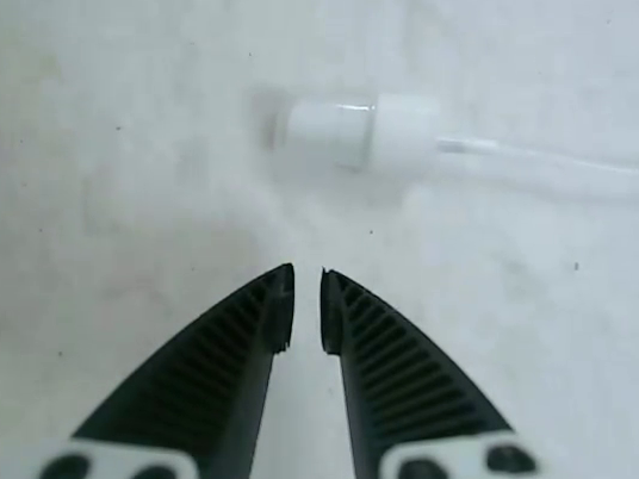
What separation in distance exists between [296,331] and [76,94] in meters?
0.10

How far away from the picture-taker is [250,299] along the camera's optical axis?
4.84 inches

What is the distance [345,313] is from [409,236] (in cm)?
5.2

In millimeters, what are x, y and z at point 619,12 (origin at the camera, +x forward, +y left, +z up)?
(165, -94, 71)

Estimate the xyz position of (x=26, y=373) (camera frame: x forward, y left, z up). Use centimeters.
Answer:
(16.7, 8.8, -4.0)

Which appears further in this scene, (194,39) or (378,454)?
(194,39)

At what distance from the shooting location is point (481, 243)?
0.16 meters

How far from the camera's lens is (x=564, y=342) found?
6.41 inches

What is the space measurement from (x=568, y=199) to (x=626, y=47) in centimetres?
5.2

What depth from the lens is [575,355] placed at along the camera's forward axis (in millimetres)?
163

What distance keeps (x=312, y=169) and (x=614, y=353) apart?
0.355 ft

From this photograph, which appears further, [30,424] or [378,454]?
[30,424]

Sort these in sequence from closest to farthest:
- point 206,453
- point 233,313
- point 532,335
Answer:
point 206,453 < point 233,313 < point 532,335

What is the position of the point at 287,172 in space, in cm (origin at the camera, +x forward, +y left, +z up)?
(16.7, 1.0, 2.1)

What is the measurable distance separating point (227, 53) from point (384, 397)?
120 millimetres

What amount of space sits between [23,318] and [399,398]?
126 mm

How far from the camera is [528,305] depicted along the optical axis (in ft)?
0.54

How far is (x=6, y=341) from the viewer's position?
167 millimetres

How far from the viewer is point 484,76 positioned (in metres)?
0.17

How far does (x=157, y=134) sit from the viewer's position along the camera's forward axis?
0.17 m

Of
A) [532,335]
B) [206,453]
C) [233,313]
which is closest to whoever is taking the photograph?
[206,453]

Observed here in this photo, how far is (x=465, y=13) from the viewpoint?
16.5 cm

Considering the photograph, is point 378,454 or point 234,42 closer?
point 378,454
